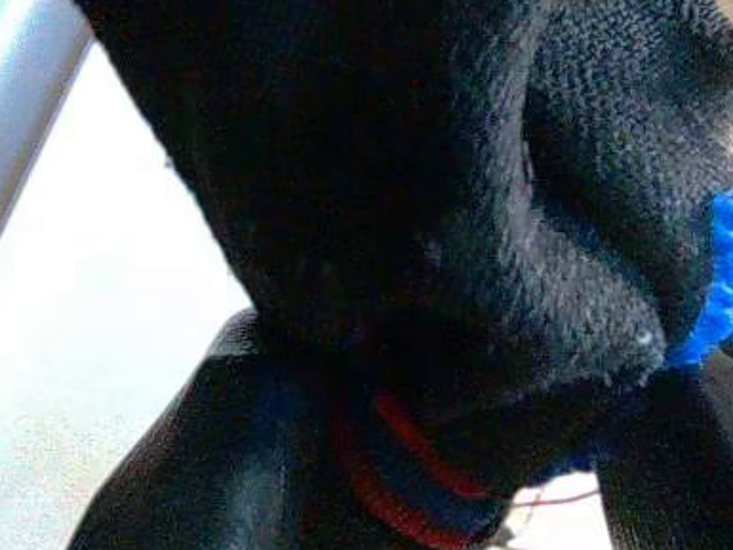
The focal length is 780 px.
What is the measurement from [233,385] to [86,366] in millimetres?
287

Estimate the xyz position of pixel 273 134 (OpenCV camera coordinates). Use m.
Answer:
(-0.008, -0.012, 0.066)

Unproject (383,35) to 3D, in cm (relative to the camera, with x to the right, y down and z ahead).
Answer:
(0.1, -1.9, 6.0)

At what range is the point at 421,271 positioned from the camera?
6.0 centimetres

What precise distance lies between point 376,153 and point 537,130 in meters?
0.013

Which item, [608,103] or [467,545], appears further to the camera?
[467,545]

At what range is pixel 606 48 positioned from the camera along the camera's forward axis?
0.064m

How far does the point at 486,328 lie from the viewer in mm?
62

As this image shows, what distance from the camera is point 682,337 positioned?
0.071 meters

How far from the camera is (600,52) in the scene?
64 mm

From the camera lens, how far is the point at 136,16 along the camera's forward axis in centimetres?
6.7

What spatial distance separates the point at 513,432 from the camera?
77mm

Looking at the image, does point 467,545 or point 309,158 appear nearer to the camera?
point 309,158

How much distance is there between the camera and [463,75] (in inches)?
2.25

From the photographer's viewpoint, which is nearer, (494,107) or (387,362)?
(494,107)

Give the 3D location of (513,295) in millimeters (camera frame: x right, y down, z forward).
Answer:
(12, 2, 60)

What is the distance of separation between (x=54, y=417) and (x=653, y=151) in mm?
322

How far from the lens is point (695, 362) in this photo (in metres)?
0.074

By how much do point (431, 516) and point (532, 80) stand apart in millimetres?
53

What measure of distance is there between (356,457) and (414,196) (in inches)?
1.59
